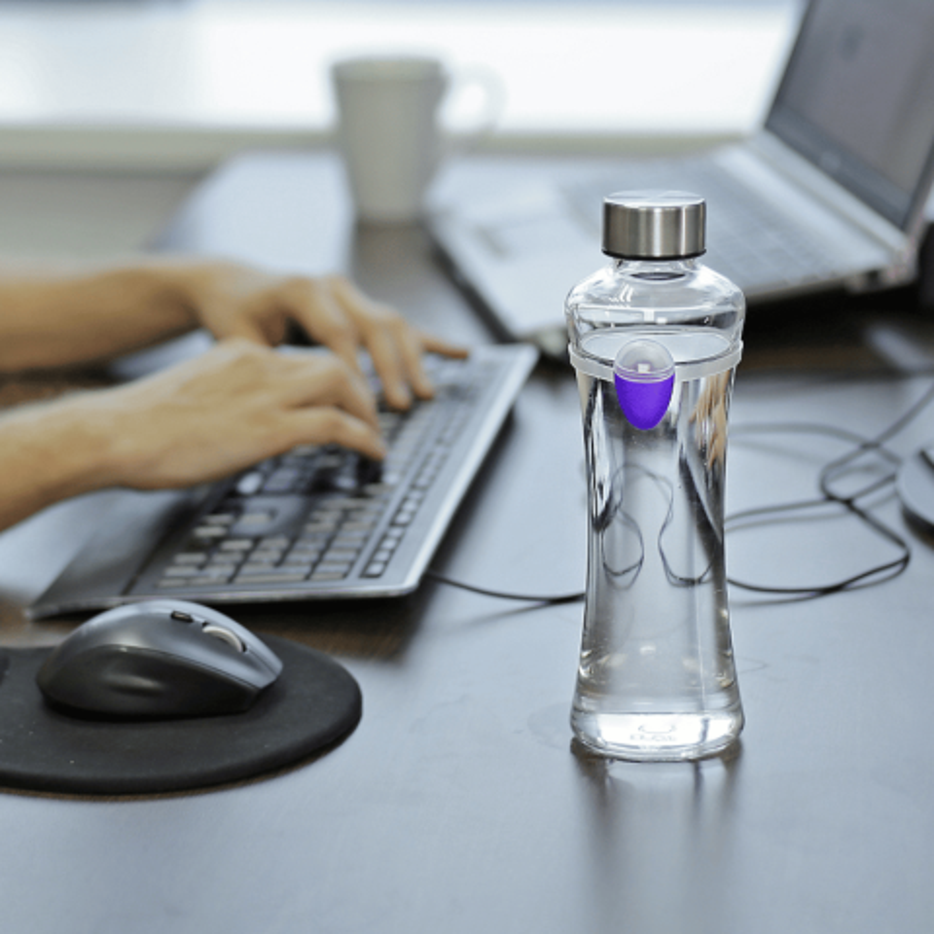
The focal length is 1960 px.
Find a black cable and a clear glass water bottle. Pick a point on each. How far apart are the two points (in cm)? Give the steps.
Black cable: at (502, 594), depth ≈ 88.6 cm
Clear glass water bottle: at (656, 487), depth ≈ 74.2 cm
Gap across the image ≈ 7.5 cm
Depth gap = 88.6 − 74.2 = 14.4 cm
Distance = √(gap across the image² + depth gap²) = √(7.5² + 14.4²) = 16.2 cm
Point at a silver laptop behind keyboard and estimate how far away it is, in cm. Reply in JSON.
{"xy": [728, 222], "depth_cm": 131.4}
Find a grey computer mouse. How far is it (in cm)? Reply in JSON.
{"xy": [158, 664], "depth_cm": 77.9}
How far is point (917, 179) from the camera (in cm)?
115.9
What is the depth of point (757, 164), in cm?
143.1
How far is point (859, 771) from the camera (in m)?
0.75
